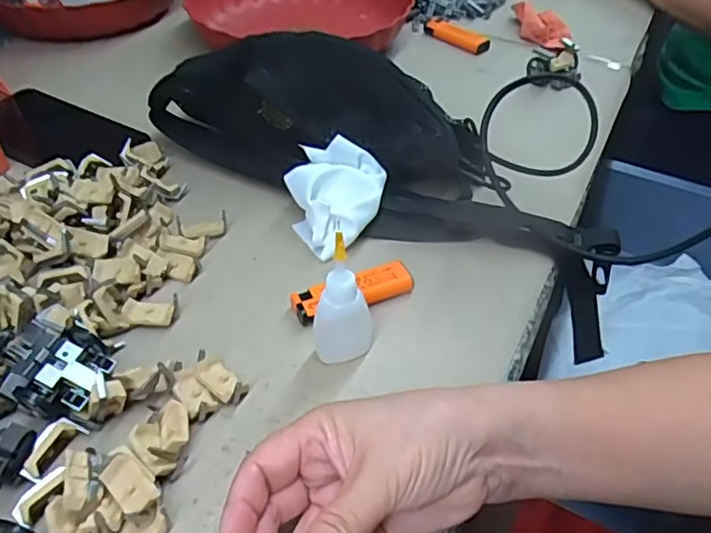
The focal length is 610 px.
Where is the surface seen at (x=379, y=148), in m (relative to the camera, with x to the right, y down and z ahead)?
(0.018, -0.089, 0.463)

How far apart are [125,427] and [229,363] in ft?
0.22

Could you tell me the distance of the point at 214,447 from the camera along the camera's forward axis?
336mm

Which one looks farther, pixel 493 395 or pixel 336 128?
pixel 336 128

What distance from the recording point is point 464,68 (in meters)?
0.68

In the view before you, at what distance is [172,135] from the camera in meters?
0.52

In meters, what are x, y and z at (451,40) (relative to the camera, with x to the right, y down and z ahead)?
(0.110, -0.260, 0.705)

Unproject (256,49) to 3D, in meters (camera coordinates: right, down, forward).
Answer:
(-0.080, -0.176, 0.499)

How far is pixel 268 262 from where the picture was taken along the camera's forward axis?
444 mm

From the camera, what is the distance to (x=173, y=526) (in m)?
0.30

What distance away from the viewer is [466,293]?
42.5cm

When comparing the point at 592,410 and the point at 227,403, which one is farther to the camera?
the point at 227,403

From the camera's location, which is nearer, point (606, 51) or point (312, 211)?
point (312, 211)

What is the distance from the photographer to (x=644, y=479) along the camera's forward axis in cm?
30.2

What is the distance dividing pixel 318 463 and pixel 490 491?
82 millimetres

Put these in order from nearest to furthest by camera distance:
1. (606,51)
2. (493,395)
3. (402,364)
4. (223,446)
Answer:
(493,395), (223,446), (402,364), (606,51)

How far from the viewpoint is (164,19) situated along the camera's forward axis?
73.6 centimetres

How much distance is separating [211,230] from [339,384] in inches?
6.55

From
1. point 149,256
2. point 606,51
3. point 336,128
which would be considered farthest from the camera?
point 606,51

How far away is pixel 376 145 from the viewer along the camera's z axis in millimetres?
462

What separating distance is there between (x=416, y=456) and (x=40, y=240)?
29.2 cm

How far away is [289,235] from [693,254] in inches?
22.07

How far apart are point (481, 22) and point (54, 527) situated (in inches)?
27.17
